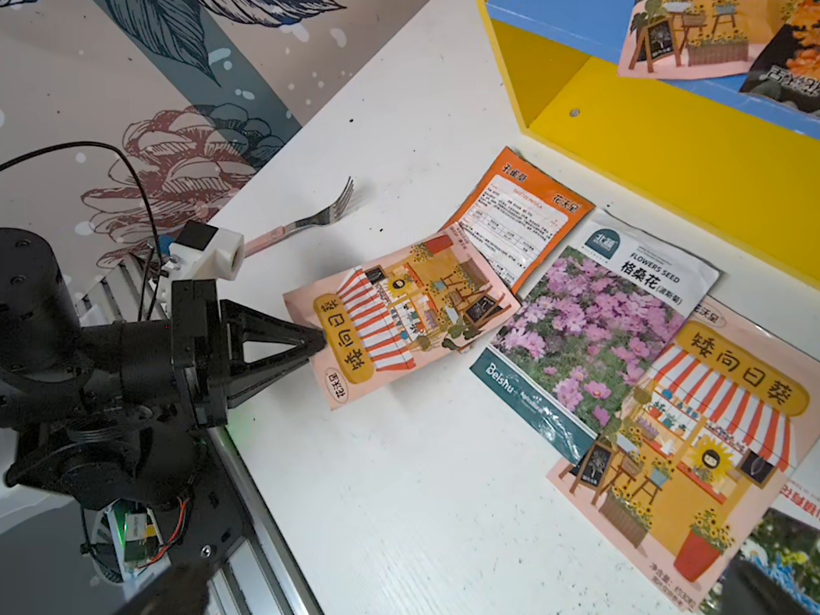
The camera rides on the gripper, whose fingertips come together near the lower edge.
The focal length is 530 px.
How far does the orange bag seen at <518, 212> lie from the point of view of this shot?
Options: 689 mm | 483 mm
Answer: 483 mm
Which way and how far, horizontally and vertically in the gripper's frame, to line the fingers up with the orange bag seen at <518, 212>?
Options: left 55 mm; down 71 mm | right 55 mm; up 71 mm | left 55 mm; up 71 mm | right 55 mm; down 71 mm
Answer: right 55 mm; down 71 mm
